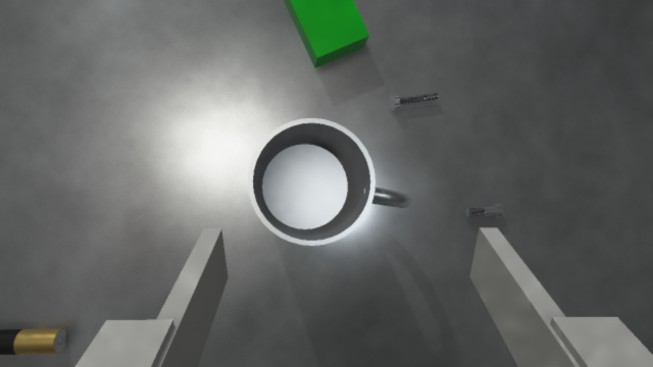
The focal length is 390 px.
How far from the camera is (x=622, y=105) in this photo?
37.5cm

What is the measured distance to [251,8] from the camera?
343mm

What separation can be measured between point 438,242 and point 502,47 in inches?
7.53

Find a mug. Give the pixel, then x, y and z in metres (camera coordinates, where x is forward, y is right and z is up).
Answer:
(314, 182), at (0.338, -0.010, 0.000)

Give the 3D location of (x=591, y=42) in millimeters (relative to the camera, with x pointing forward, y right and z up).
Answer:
(374, 253, 135)

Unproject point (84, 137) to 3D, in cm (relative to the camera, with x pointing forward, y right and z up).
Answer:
(32.4, -20.1, 3.8)

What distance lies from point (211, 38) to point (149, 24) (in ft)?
0.173

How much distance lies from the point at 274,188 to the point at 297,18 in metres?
0.143

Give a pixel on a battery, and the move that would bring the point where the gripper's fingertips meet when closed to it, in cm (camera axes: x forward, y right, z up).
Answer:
(32, 341), offset (15.0, -23.3, -9.4)

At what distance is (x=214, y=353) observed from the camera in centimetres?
32.8

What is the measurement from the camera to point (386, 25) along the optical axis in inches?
13.95

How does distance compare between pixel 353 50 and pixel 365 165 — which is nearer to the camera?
pixel 365 165

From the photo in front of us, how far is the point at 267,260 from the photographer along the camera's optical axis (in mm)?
335

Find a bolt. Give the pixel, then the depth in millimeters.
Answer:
[412, 99], 344 millimeters

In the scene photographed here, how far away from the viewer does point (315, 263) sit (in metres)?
0.339

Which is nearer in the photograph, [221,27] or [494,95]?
[221,27]

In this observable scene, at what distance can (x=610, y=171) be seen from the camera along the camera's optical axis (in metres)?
0.371

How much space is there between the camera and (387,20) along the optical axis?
13.96 inches

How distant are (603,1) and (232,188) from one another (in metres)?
0.394
